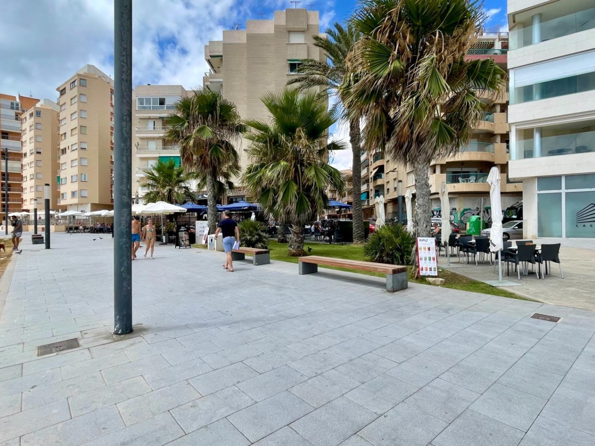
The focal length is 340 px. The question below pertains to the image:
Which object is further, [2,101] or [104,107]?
[2,101]

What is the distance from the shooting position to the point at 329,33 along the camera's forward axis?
1855 centimetres

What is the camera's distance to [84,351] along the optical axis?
13.4 ft

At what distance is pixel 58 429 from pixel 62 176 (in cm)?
6438

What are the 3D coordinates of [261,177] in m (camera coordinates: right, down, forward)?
(-1.32, -1.66, 12.45)

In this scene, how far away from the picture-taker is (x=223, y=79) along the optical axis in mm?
37188

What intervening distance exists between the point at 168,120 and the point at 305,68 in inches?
316

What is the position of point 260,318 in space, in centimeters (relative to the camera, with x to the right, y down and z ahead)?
(-58, 149, 532)

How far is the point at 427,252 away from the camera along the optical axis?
26.7ft

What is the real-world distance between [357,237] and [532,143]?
13961mm

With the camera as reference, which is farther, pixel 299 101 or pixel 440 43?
pixel 299 101

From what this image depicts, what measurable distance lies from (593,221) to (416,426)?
2327cm

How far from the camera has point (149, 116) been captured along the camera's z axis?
45.9 meters

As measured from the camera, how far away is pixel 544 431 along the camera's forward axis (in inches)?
95.0

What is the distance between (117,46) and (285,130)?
854 cm

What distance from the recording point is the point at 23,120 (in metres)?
66.2

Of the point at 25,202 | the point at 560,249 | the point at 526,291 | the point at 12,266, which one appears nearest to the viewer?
the point at 526,291

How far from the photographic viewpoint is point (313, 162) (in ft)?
41.1

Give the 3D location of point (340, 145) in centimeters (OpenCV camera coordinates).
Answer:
(173, -307, 1338)

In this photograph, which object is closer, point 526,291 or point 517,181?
point 526,291

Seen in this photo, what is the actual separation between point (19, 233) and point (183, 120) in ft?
37.2

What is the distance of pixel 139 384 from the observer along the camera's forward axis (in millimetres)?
3246

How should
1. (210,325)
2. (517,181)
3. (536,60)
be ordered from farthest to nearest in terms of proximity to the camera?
(517,181), (536,60), (210,325)
